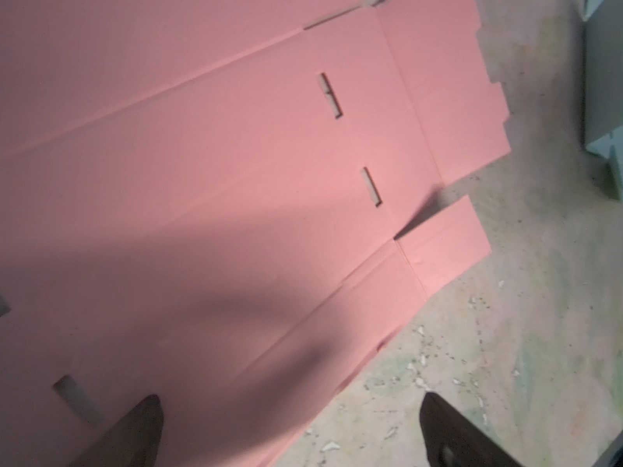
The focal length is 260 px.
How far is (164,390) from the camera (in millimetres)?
91

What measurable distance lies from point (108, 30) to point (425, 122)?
152mm

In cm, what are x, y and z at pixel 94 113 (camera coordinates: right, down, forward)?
(-7.6, -3.9, 8.8)

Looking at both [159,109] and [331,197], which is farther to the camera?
[331,197]

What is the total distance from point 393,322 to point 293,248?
70mm

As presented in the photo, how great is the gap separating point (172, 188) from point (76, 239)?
0.035 m

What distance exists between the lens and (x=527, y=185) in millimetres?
206

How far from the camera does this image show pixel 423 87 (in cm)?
16.0

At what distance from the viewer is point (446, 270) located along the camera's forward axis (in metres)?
0.163

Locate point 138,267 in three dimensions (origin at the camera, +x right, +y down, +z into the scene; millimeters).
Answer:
(-64, 12, 90)

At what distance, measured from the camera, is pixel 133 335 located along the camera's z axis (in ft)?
0.288

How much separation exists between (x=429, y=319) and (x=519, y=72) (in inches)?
6.90

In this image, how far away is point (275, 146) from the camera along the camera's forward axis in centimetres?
11.7

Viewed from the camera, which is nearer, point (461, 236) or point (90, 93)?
point (90, 93)

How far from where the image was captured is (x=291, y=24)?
0.125 meters

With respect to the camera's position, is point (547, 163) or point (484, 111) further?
point (547, 163)

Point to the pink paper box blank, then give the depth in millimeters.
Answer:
[208,182], 104 millimeters

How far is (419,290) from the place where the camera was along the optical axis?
0.499 ft
